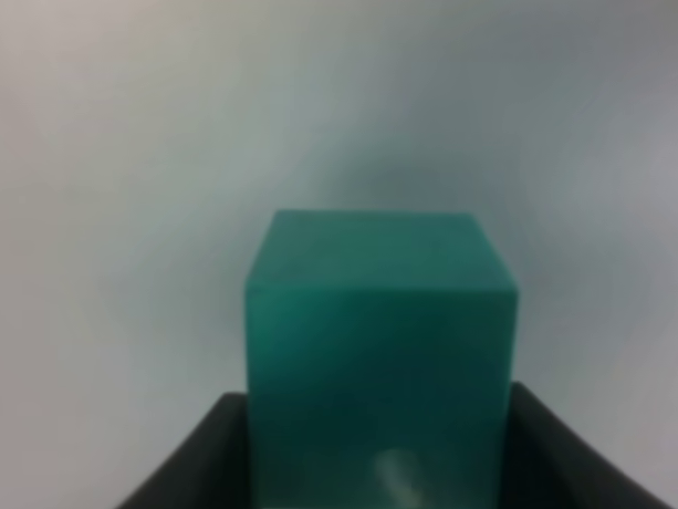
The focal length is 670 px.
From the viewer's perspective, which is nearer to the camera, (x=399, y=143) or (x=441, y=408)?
(x=441, y=408)

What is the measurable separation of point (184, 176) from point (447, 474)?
0.371 feet

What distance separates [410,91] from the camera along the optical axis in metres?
0.193

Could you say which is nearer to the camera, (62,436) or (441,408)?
(441,408)

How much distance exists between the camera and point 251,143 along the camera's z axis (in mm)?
192

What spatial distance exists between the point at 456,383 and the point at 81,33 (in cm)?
13.1

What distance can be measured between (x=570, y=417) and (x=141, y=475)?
0.066 m

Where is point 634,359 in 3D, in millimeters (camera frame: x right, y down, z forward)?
(104, 37, 239)

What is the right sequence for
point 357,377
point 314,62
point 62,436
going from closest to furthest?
point 357,377, point 314,62, point 62,436

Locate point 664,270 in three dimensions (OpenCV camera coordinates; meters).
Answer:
(0.109, 0.005, 0.227)

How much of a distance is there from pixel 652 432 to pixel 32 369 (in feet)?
0.710

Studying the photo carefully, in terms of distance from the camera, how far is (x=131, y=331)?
0.208 meters

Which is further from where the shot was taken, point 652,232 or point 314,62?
point 652,232

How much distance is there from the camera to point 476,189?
8.15 inches

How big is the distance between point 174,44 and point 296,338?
0.101 m

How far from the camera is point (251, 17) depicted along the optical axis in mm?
181

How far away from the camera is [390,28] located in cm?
18.6

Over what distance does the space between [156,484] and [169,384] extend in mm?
120

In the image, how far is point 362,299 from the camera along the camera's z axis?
11.5 cm

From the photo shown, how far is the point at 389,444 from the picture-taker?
12.2cm

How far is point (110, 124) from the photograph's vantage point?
18.5 centimetres

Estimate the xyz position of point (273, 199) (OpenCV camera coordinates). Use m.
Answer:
(-0.019, -0.016, 0.199)

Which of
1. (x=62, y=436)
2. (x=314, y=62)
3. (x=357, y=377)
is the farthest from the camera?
(x=62, y=436)
